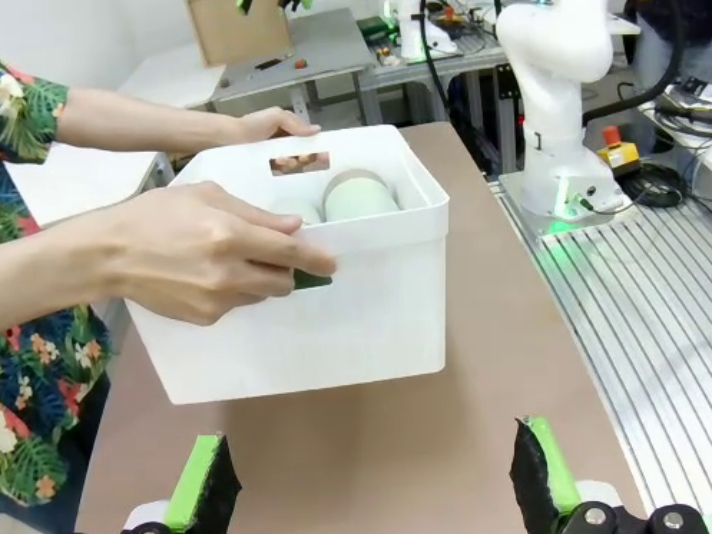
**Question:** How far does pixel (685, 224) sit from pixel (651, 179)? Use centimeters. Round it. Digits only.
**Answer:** 17

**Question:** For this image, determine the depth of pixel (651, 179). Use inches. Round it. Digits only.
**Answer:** 41

